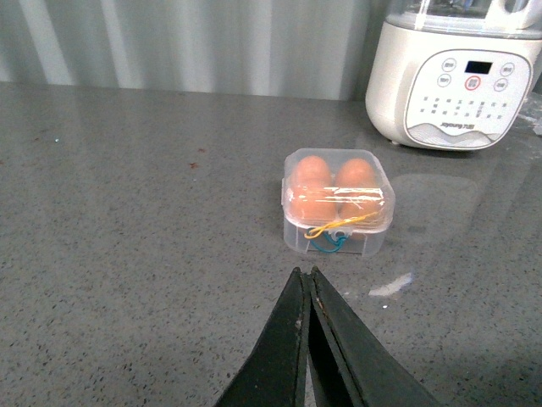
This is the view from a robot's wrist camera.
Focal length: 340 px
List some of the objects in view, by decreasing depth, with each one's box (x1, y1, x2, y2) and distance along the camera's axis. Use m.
white kitchen appliance: [366, 0, 542, 150], 0.433 m
brown egg: [335, 159, 377, 188], 0.331 m
brown egg: [290, 155, 332, 187], 0.329 m
teal rubber band: [307, 229, 348, 254], 0.302 m
yellow rubber band: [304, 212, 379, 239], 0.297 m
clear plastic egg container: [281, 148, 395, 256], 0.293 m
brown egg: [289, 181, 336, 224], 0.292 m
brown egg: [339, 191, 384, 225], 0.291 m

